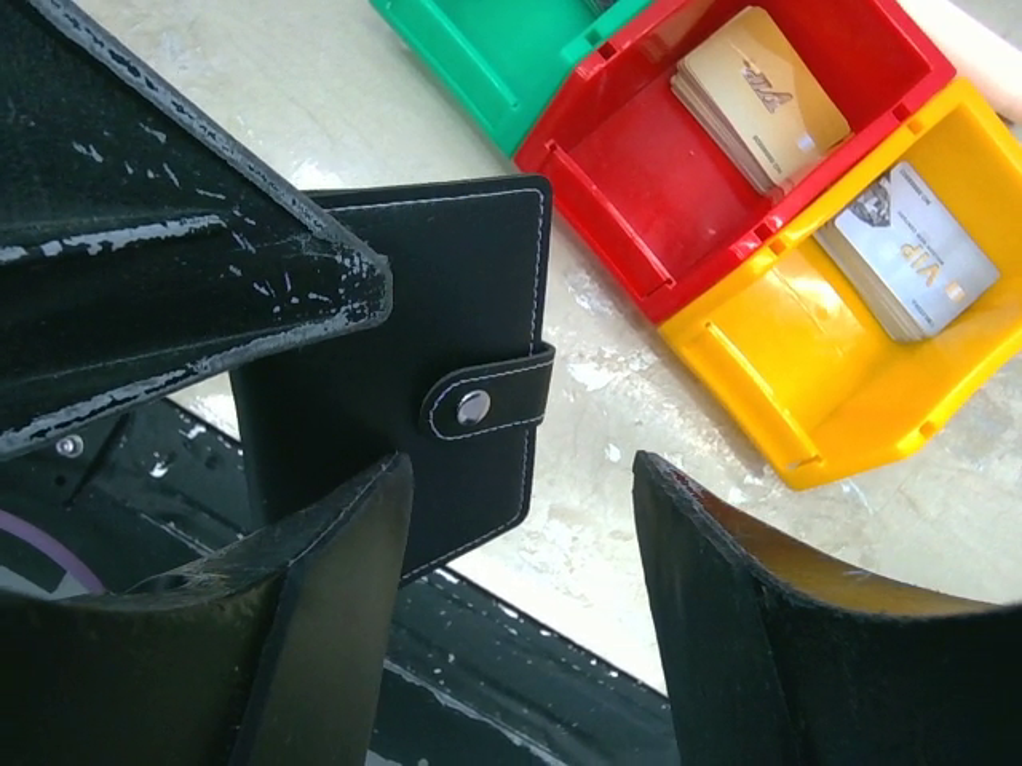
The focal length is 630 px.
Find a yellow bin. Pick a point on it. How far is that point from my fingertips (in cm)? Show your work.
Where the fingertips would meet: at (517, 468), depth: about 14.9 cm
Yellow bin: at (835, 399), depth: about 36.9 cm
Ahead = object depth - fingertip depth = 36.9 - 14.9 = 22.0 cm
Right of the fingertips: about 18.6 cm
Down from the fingertips: about -1.4 cm
Distance = sqrt(ahead^2 + right^2 + down^2) = sqrt(22.0^2 + 18.6^2 + (-1.4)^2) = 28.8 cm
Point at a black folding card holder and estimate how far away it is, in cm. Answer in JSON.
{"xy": [444, 383], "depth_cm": 14.8}
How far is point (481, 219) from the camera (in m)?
0.138
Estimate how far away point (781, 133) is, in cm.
34.5
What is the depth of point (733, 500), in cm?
37.2
